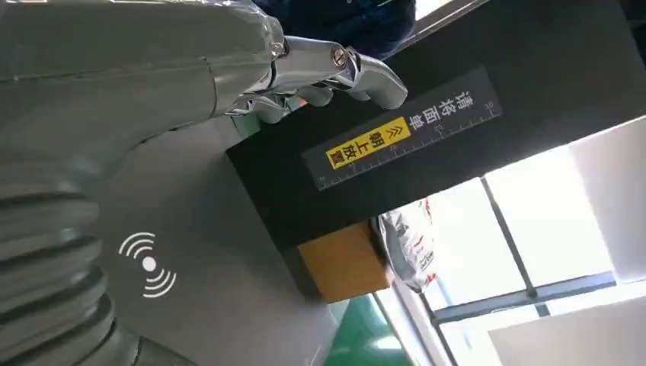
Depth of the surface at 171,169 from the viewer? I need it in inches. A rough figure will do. 12 in
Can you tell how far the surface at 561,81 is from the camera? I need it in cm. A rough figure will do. 28 cm
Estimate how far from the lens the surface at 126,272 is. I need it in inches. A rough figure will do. 9 in
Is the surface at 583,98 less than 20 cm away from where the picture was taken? No
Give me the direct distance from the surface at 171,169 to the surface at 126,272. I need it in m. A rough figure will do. 0.11 m
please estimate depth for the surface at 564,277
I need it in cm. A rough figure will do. 167 cm
